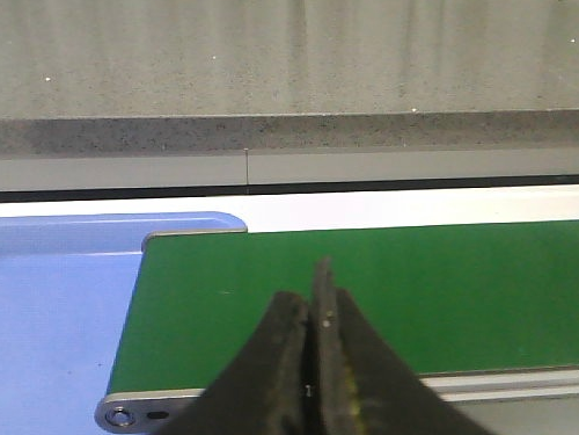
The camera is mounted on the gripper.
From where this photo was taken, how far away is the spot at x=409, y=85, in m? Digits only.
0.621
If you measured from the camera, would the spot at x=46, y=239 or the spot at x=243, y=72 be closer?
spot at x=46, y=239
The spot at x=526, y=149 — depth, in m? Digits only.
0.599
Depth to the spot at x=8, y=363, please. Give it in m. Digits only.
0.422
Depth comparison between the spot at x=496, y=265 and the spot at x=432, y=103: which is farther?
spot at x=432, y=103
